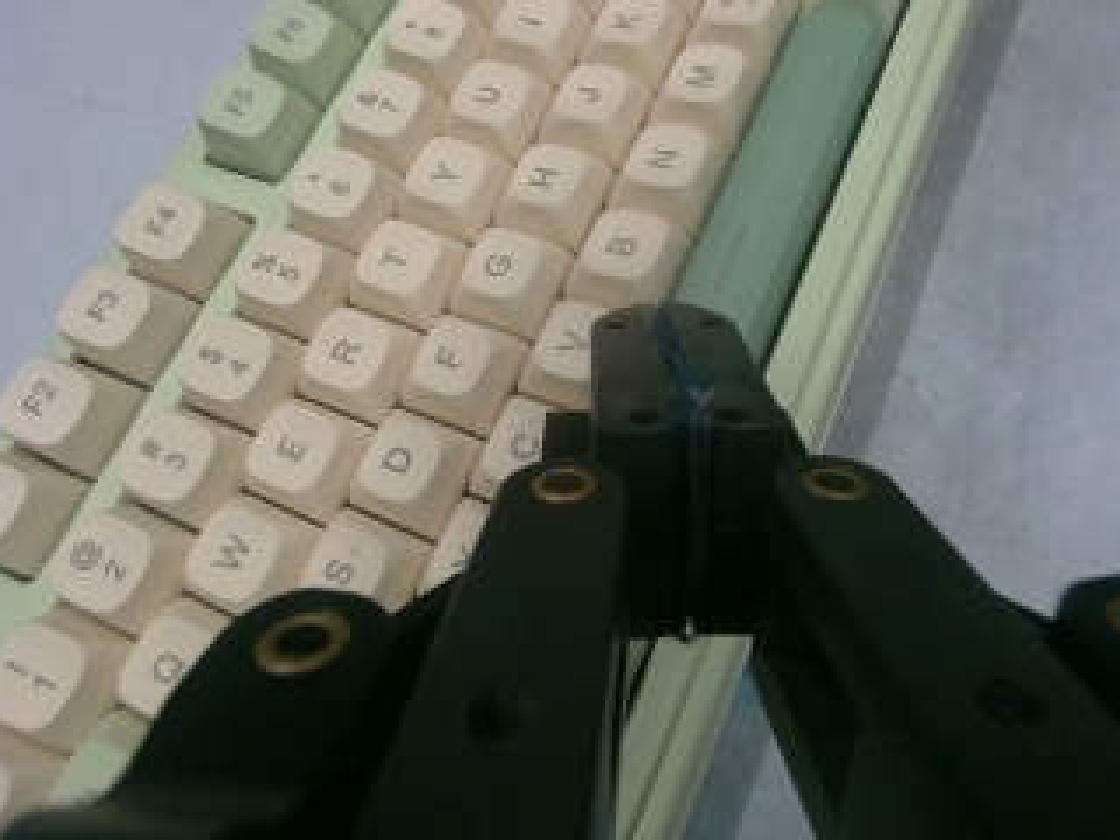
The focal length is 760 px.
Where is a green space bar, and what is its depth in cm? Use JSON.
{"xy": [743, 271], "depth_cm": 12.2}
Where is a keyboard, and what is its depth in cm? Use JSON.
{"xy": [463, 173], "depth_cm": 13.9}
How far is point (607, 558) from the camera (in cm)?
6.8
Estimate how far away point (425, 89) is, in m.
0.146
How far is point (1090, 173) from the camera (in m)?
0.147
